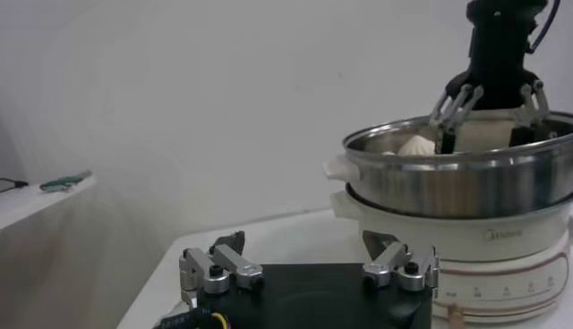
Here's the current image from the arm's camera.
1. Would you say pixel [218, 62] or pixel [112, 259] is farther from the camera?
Pixel [112, 259]
2. Assess if pixel [277, 193] is at a larger distance from the camera than pixel [484, 274].
Yep
3. How far away from the viewer does pixel [168, 105] sit?
Around 67.8 cm
4. How far away from the viewer does pixel [32, 66] sit?
Around 64.1 cm
5. What distance is pixel [230, 106] from the camera at?
Around 68.7 cm
6. How far off is pixel [230, 106] from pixel [112, 259]?
Around 51.0 cm
